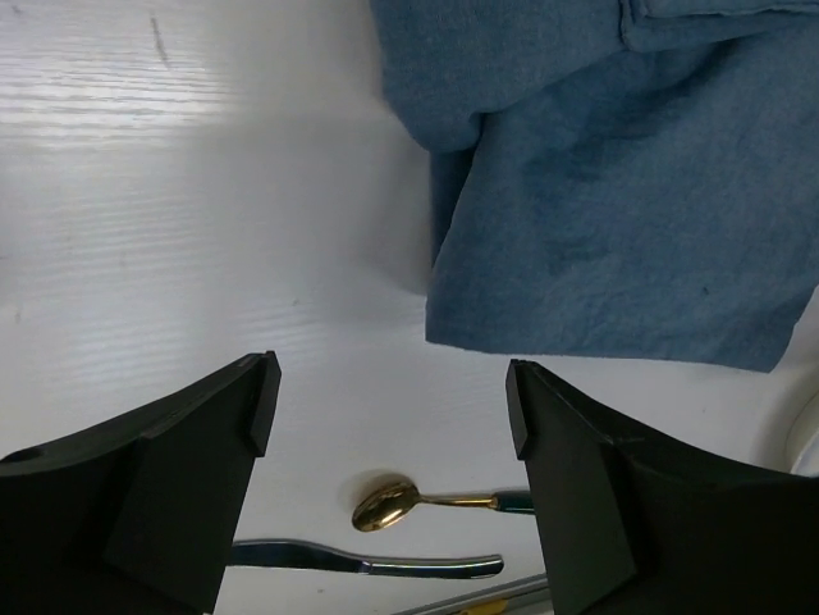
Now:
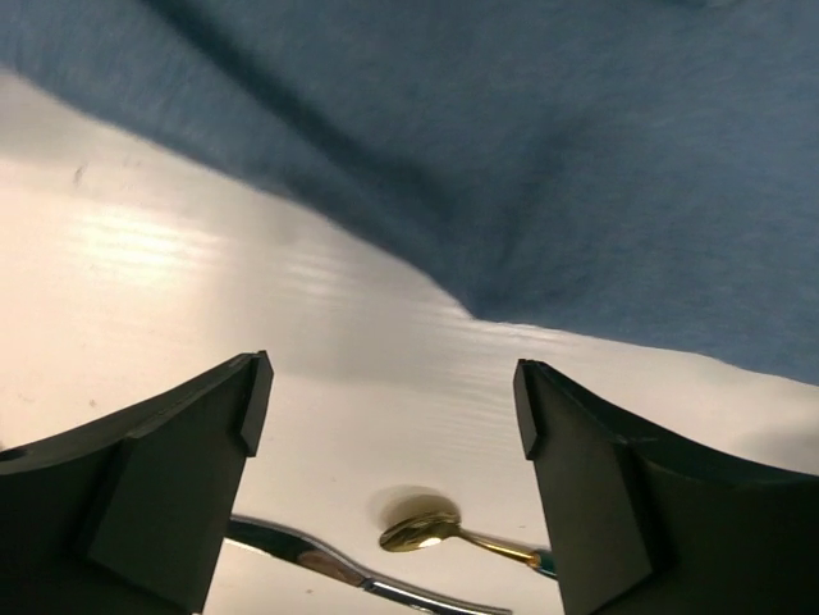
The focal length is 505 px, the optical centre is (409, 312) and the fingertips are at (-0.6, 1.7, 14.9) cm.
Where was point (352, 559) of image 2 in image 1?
[341, 549]
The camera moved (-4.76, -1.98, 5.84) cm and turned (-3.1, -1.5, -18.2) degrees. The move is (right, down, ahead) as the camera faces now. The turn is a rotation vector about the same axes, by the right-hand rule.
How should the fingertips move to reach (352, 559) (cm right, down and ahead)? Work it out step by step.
In image 1: (341, 549)
Lens distortion: small
With the camera's turn undone = (341, 549) rotated by (3.1, 1.5, 18.2) degrees = (291, 486)
Disparity in y = 486 - 559 = -73 px
Pixels from centre = 486 - 312 = 174 px
Depth = (focal length * move down - pixels from centre * move ahead) / disparity = (505 * (-1.98) - 174 * 5.84) / (-73) = (-999.9 - 1016.16) / (-73) = -2016.06 / (-73) = 27.6 cm
Right of the camera: about -3.2 cm
Down from the camera: about 13.7 cm
Offset = (right, down, depth) - fingertips = (-3.2, 13.7, 27.6) - (-0.6, 1.7, 14.9) = (-2.6, 12.0, 12.7) cm
If I closed now, would that point be between the fingertips? no
